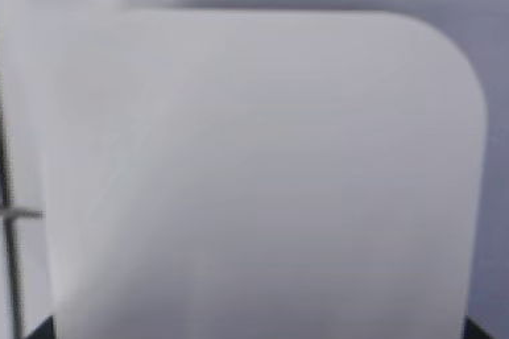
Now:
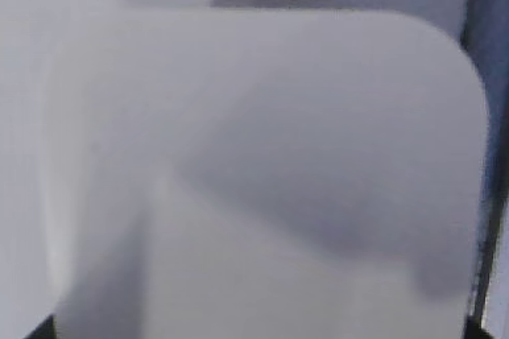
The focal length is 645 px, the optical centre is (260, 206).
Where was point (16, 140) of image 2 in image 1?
out of view
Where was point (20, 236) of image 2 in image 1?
out of view
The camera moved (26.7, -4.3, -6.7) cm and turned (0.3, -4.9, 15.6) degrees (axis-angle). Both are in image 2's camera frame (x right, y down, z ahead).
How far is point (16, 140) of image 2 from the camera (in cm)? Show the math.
Same point in image 1: out of view, so can't triangulate
Depth by eye ~ 14.4 cm
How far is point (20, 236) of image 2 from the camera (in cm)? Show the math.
Same point in image 1: out of view, so can't triangulate
Depth by eye ~ 15.5 cm
